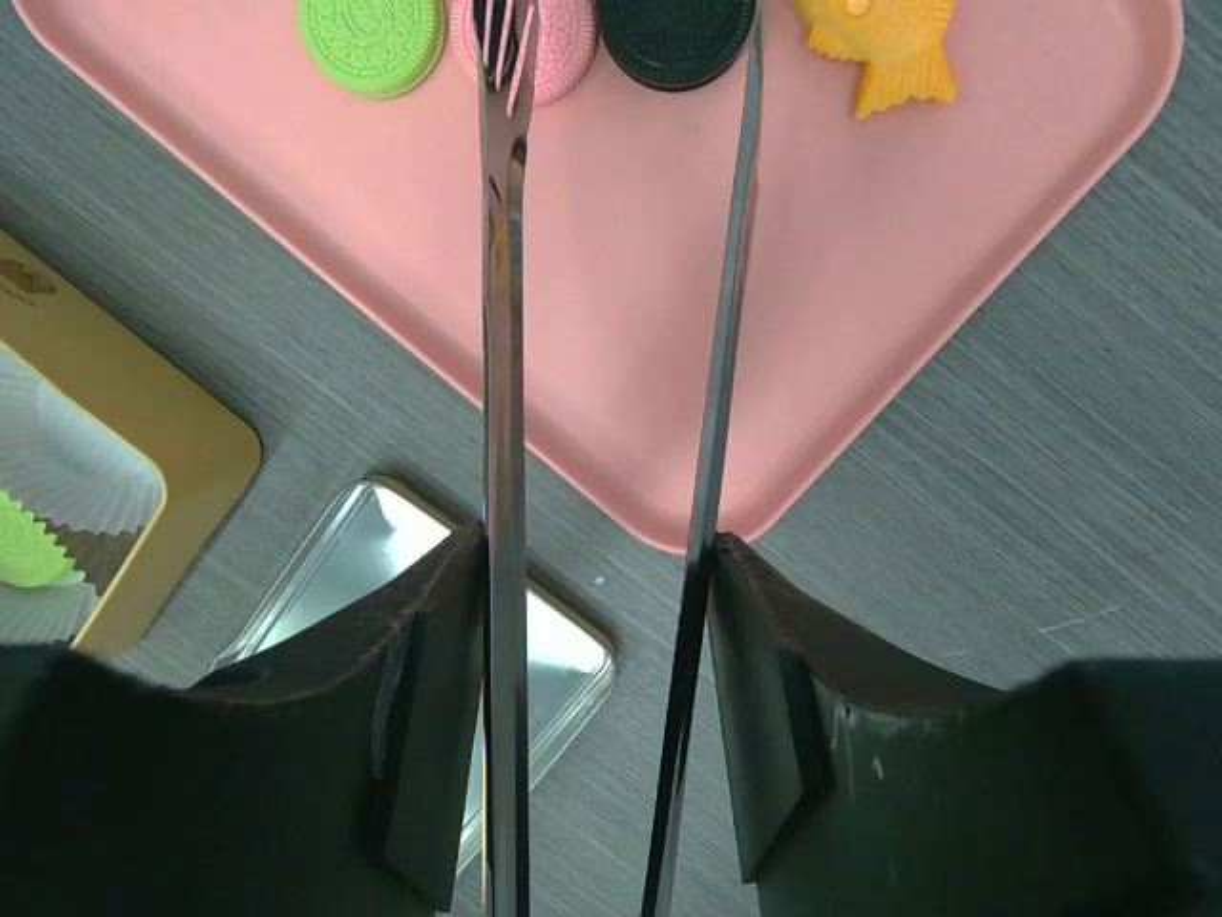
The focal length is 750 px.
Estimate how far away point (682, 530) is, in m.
0.256
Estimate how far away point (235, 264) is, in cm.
25.6
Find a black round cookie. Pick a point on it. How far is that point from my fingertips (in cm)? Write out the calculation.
Where the fingertips would meet: at (599, 548), depth ≈ 14.9 cm
Black round cookie: at (673, 46), depth ≈ 21.5 cm
Ahead = object depth - fingertip depth = 21.5 - 14.9 = 6.6 cm
Right of the fingertips ≈ 2.0 cm
Down from the fingertips ≈ -13.7 cm
Straight-line distance = √(ahead² + right² + down²) = √(6.6² + 2.0² + (-13.7)²) = 15.3 cm
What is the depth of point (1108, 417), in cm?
24.0
